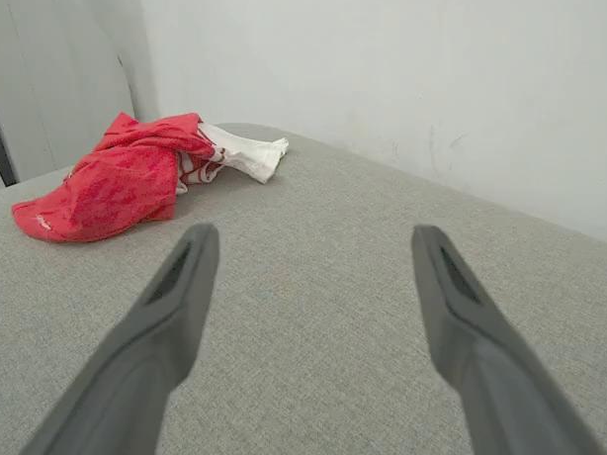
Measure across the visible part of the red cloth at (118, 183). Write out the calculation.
Actual span ~ 7.6 cm
Edges: (92, 152), (150, 220)
Span in pixels = sqrt((150 - 92)**2 + (220 - 152)**2) = 89 px
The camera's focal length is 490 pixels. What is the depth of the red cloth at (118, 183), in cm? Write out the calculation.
Distance from the camera = focal length * actual span / span in pixels = 490 * 7.6 / 89 = 41.8 cm
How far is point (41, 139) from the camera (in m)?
1.008
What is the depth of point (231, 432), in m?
0.235
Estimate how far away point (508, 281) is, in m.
0.335
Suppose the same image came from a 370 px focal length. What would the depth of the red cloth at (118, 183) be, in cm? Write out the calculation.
Distance from the camera = focal length * actual span / span in pixels = 370 * 7.6 / 89 = 31.6 cm
